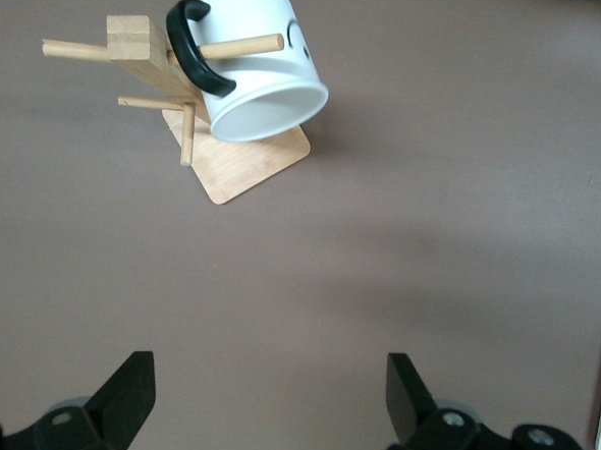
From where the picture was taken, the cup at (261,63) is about 25.6 centimetres away.
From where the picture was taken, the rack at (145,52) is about 22.4 centimetres away.
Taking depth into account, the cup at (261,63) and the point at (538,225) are 48.3 centimetres apart.
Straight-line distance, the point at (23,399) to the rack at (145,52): 62.7 centimetres.
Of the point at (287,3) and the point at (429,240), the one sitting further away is the point at (429,240).
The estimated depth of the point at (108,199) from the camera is 57.5 centimetres.
